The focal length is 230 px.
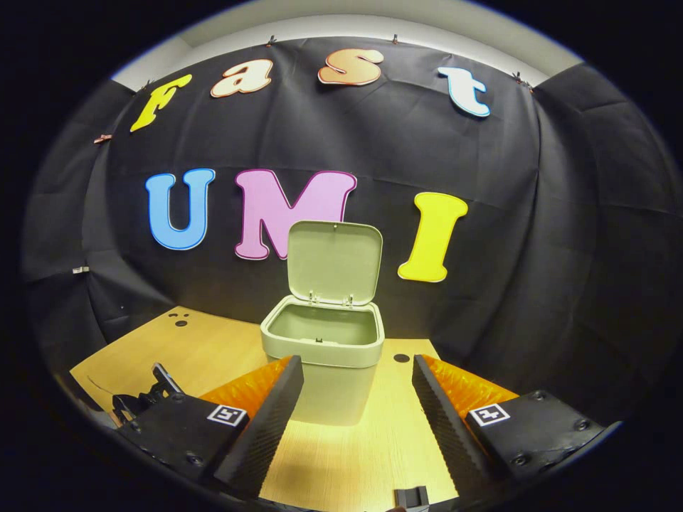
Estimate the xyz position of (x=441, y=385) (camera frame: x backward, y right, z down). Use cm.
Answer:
(-9.3, 5.1, 7.7)

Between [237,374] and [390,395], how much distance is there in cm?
43.0

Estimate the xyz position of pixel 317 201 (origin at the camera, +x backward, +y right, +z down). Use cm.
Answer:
(-58.5, -6.4, -16.2)

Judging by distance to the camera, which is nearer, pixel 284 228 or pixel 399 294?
pixel 284 228

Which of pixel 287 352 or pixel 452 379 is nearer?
pixel 452 379

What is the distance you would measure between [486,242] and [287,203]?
60.1 centimetres

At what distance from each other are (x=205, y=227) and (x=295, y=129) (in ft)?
1.40

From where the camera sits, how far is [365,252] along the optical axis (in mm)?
451

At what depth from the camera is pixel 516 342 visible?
553mm

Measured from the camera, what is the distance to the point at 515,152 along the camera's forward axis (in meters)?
0.50

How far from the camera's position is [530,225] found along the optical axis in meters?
0.55

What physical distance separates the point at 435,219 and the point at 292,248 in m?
0.39

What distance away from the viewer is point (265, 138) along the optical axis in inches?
21.60

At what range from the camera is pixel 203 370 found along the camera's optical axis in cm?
49.1

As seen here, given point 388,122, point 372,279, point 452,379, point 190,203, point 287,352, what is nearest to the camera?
point 452,379

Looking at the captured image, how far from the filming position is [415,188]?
56.5 centimetres

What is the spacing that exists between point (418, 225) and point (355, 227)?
0.25m

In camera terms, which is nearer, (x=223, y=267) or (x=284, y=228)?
(x=284, y=228)

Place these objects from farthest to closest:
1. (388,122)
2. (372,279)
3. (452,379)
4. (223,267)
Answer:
1. (223,267)
2. (388,122)
3. (372,279)
4. (452,379)

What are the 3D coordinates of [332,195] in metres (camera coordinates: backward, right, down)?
(-0.579, -0.025, -0.180)

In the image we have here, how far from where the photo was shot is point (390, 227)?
605 mm

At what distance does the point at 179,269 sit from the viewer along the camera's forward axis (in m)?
0.69

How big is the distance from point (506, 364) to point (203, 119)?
4.627 ft
